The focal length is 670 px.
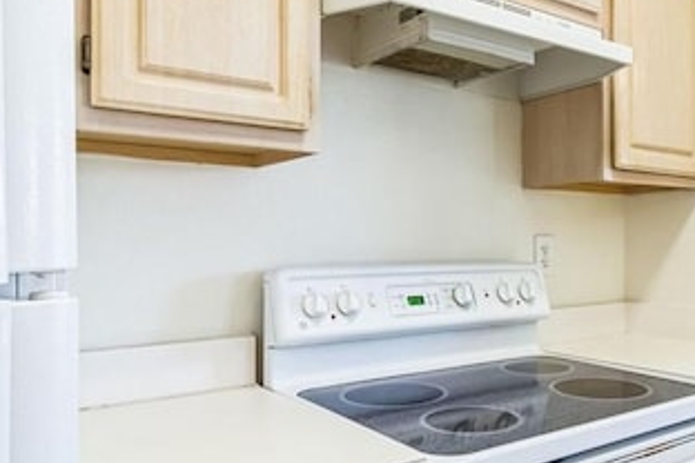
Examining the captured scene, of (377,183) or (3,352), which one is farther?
(377,183)

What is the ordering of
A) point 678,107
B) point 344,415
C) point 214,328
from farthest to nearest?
point 678,107, point 214,328, point 344,415

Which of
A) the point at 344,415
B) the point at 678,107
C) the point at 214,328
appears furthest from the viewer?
the point at 678,107

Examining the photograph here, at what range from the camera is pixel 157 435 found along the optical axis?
1.10 meters

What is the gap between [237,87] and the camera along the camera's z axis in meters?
1.16

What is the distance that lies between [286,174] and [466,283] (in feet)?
1.60

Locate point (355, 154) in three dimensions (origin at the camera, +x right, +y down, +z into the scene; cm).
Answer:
(3, -18, 158)

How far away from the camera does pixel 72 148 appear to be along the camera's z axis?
60 centimetres

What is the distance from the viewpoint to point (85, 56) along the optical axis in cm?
107

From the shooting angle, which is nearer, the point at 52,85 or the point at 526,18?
the point at 52,85

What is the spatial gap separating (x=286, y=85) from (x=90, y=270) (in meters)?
0.50

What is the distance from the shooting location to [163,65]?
1105mm

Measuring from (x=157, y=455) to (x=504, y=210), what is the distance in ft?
3.67

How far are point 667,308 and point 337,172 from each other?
3.55 feet

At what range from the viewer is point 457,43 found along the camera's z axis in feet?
4.27

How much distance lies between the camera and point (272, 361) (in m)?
1.38

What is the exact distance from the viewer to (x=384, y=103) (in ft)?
5.32

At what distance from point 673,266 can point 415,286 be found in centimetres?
88

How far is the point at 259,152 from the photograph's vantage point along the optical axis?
1.30 m

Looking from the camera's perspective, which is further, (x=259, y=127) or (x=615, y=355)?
(x=615, y=355)

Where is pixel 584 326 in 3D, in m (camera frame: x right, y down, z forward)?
(0.71, 0.28, 1.89)

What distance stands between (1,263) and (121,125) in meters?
0.59

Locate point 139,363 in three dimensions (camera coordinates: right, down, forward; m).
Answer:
(-0.37, 0.25, 1.33)
